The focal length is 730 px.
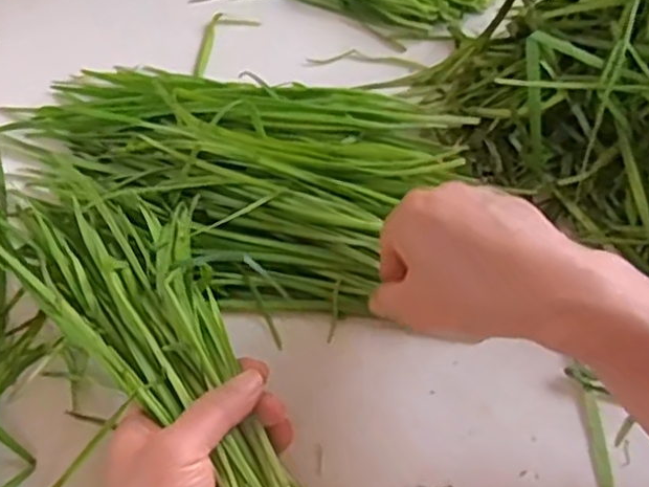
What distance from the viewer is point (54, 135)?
1.879ft

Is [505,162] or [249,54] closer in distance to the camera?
[505,162]

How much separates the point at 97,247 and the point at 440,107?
28.3 centimetres

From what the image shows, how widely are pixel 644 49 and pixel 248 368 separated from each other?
12.32 inches

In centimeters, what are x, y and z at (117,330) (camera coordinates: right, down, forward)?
(-11.5, 4.8, 40.1)

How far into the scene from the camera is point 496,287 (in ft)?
1.105

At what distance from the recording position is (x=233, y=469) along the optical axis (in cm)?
35.1

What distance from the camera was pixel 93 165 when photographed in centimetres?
54.0

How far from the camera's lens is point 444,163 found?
0.486m

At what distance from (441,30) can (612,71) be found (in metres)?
0.194

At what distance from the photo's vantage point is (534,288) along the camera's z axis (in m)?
0.330

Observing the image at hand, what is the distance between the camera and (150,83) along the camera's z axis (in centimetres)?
58.0

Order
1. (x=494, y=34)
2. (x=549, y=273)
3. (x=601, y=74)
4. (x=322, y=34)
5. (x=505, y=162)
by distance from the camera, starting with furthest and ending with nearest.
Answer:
1. (x=322, y=34)
2. (x=494, y=34)
3. (x=505, y=162)
4. (x=601, y=74)
5. (x=549, y=273)

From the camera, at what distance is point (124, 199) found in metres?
0.495

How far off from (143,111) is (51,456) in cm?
26.6

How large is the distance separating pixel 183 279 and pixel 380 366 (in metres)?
0.126

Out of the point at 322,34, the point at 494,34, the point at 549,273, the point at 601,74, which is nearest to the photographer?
the point at 549,273

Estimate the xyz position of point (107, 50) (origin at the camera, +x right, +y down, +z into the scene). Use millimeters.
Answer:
(-203, -180, 658)

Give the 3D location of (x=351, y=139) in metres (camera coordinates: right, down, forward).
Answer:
(0.019, -0.075, 0.532)

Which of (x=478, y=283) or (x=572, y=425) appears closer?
(x=478, y=283)

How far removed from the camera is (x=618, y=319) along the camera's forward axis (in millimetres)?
317

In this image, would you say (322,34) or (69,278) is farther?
(322,34)

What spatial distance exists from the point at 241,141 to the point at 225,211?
51mm
